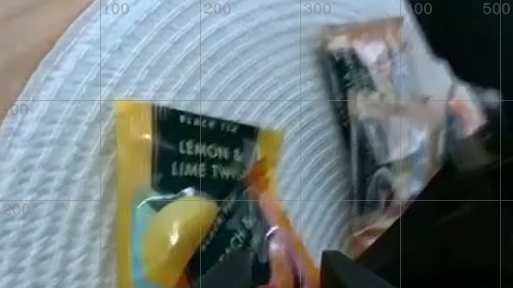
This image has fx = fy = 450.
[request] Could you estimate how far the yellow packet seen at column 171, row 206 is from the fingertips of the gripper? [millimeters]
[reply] 46mm
